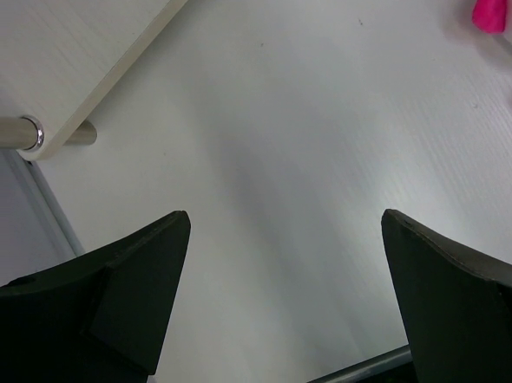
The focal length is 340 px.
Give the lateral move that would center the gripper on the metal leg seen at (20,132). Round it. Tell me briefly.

Probably 0.20 m to the left.

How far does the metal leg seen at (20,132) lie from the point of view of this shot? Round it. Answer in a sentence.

That's 0.26 m.

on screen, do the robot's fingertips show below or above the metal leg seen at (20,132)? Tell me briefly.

In the photo, the robot's fingertips are below the metal leg seen at (20,132).

